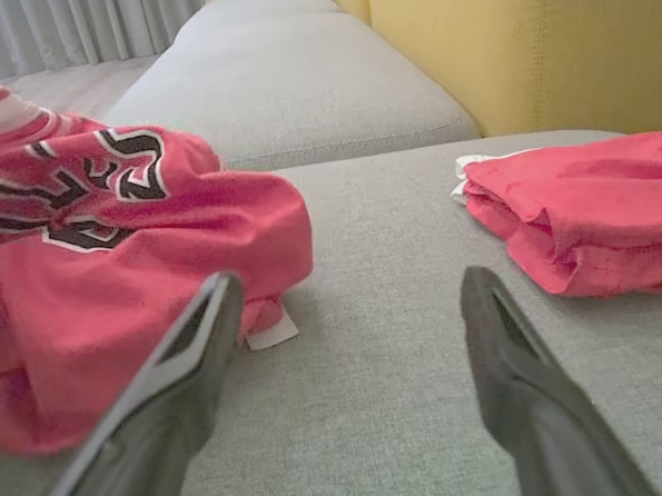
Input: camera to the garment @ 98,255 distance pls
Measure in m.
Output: About 0.223 metres
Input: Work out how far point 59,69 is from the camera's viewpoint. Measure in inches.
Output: About 135.9 inches
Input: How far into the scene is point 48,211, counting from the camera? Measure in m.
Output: About 0.237 metres
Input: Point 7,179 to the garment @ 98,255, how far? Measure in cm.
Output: About 5.4 centimetres
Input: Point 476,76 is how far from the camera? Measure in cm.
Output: About 72.3 centimetres
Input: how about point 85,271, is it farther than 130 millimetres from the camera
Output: Yes
